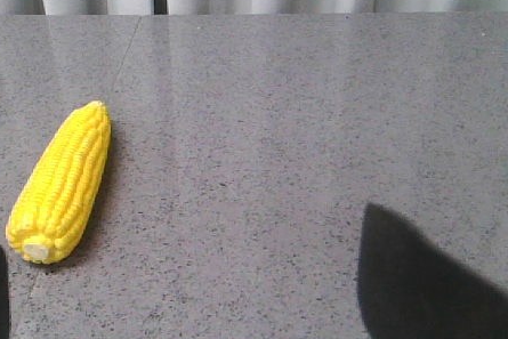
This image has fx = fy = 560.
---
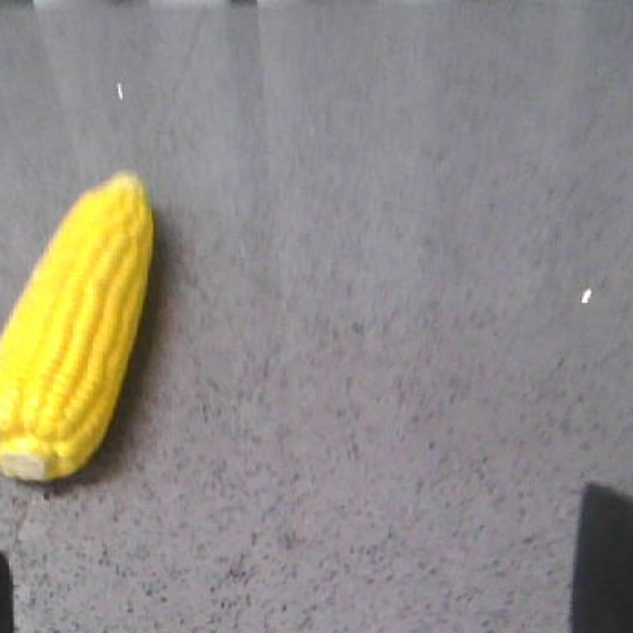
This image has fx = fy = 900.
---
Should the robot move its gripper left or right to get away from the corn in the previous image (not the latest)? right
